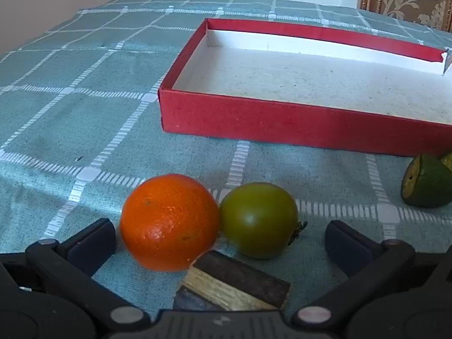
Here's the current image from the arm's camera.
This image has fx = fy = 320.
<question>To pick up the round green fruit located at column 258, row 220, how wide is it across?</question>
<answer>3.5 cm.</answer>
<question>Which one is farther, camera-wise: the round orange fruit located at column 170, row 222 or the teal checked cloth?</question>
<answer>The teal checked cloth.</answer>
<question>Guess how far the dark wooden block is from the lens.</question>
<answer>10.1 cm.</answer>
